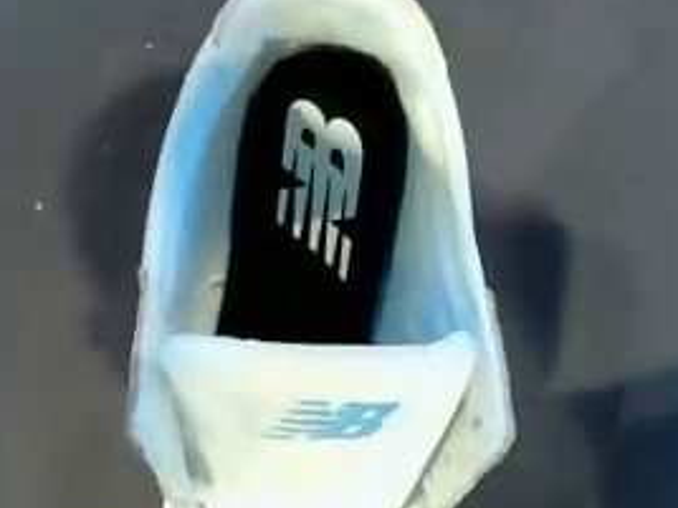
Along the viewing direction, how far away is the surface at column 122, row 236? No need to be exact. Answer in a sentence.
The distance from the camera to the surface at column 122, row 236 is 22 centimetres.
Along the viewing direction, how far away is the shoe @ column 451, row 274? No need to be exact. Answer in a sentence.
The distance from the camera to the shoe @ column 451, row 274 is 14 centimetres.
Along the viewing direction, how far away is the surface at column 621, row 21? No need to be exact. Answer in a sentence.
The distance from the camera to the surface at column 621, row 21 is 23 centimetres.
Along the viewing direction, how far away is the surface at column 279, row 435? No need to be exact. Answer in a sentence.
The distance from the camera to the surface at column 279, row 435 is 12 centimetres.
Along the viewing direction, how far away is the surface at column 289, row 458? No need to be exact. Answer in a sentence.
The distance from the camera to the surface at column 289, row 458 is 12 centimetres.
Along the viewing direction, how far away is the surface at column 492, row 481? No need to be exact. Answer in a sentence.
The distance from the camera to the surface at column 492, row 481 is 24 centimetres.
